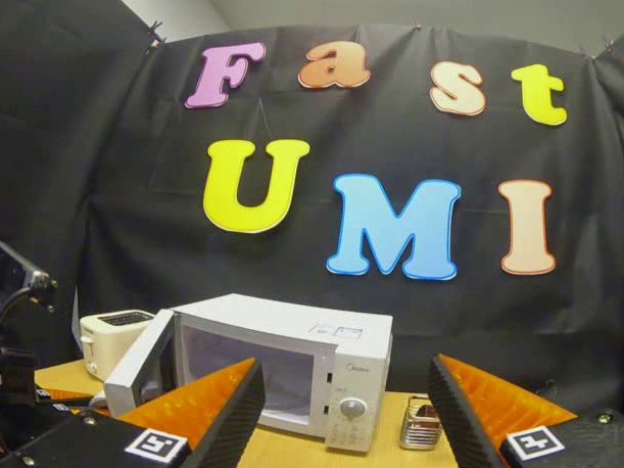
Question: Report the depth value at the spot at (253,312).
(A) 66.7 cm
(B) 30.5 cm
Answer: (A) 66.7 cm

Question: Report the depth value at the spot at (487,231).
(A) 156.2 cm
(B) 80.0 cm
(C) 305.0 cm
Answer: (B) 80.0 cm

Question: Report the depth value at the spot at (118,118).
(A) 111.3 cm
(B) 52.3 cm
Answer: (A) 111.3 cm

